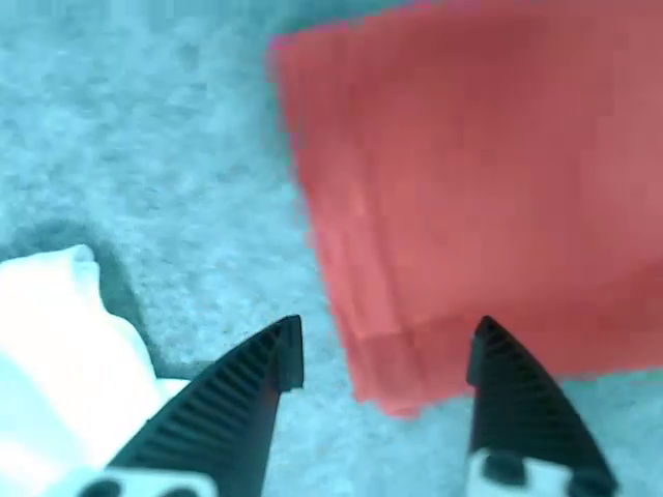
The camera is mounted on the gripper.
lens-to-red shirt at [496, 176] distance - 16cm
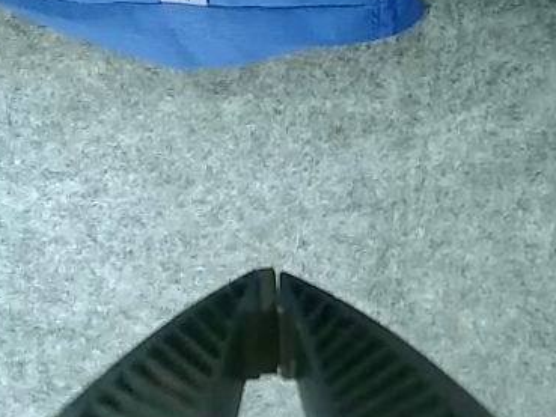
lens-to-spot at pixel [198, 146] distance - 24cm
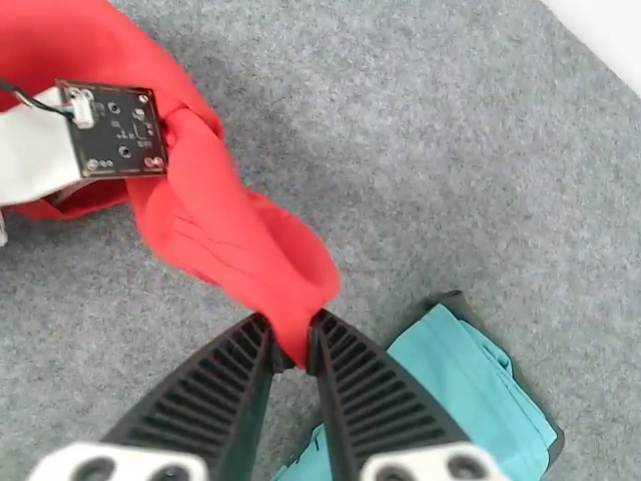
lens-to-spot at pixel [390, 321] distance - 33cm
